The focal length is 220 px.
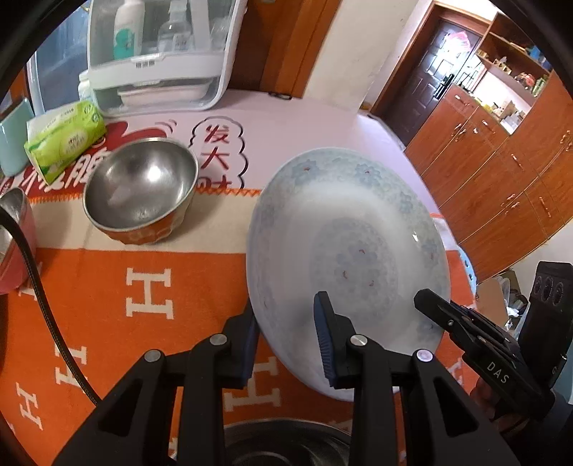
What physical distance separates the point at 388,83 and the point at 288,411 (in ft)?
10.736

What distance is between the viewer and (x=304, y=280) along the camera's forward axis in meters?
0.135

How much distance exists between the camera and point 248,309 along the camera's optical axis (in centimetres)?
9.9

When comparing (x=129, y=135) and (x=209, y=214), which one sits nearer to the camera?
(x=209, y=214)

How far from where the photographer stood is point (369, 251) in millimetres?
161

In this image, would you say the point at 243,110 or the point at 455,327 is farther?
the point at 243,110

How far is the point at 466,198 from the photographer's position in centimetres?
119.7

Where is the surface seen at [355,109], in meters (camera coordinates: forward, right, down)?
(0.476, 0.184, -0.347)

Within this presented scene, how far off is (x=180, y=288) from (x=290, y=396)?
0.432ft

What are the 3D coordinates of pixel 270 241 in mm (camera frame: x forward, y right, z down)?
(128, -8, -1)

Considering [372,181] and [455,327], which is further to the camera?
[372,181]

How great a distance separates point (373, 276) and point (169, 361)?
142mm

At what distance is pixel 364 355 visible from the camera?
0.068 metres

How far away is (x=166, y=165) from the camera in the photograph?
17.8 cm

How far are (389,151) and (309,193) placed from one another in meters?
0.368

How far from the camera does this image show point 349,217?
6.43 inches

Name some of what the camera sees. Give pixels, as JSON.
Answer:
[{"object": "teal container", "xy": [13, 140]}, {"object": "red-sided steel bowl", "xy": [11, 245]}, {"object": "white dish cabinet", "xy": [161, 54]}, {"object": "green tissue pack", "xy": [64, 136]}]

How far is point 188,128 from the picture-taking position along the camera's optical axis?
0.280 meters
